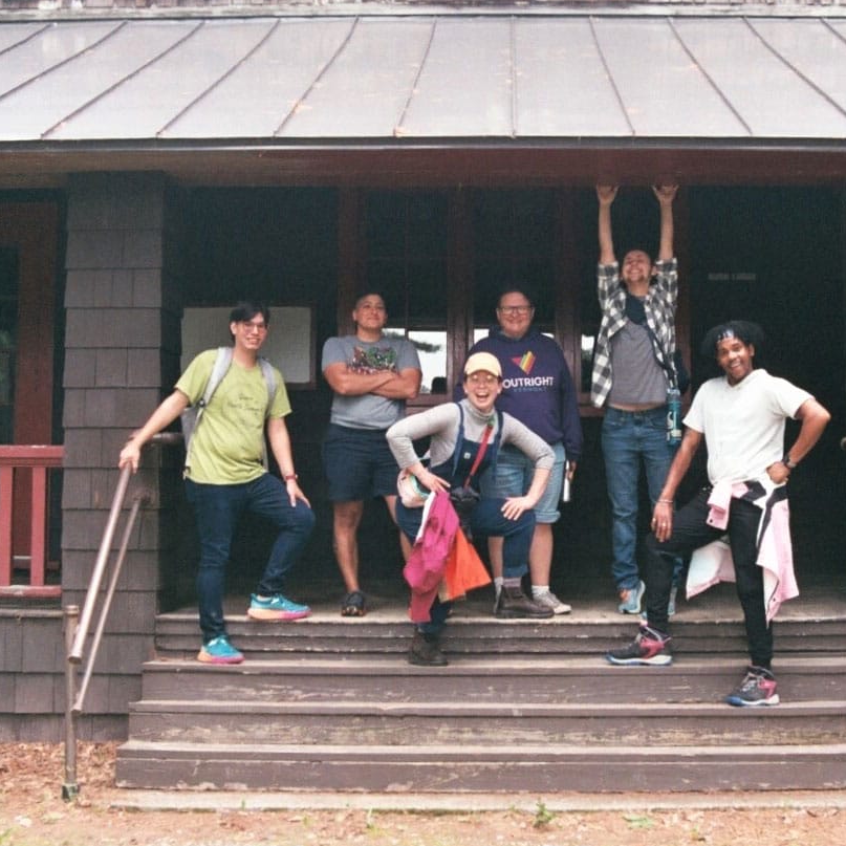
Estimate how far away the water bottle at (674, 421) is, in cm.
549.2
